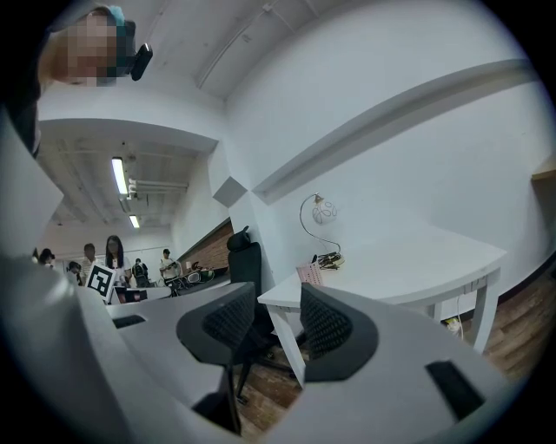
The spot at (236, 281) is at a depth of 1.053m.
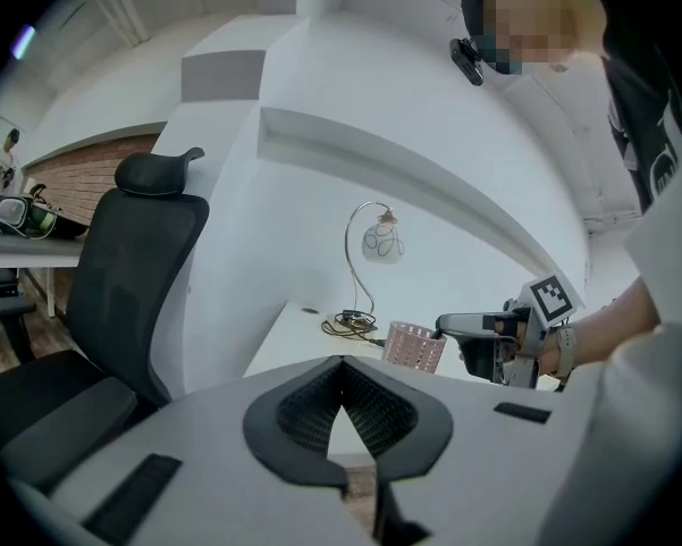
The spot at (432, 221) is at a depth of 0.806m.
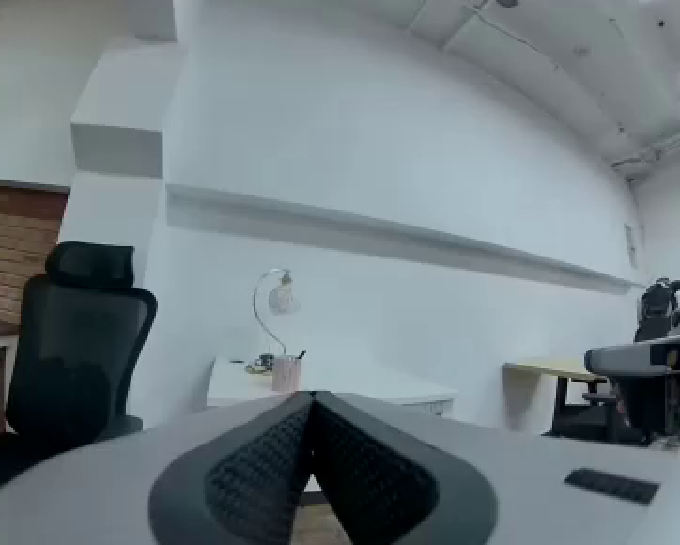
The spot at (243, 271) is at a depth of 1.288m.
